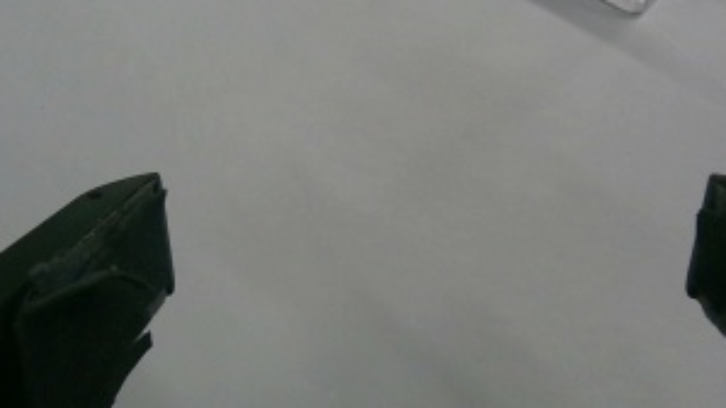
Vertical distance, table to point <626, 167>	0.000 m
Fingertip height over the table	0.078 m
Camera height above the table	0.178 m
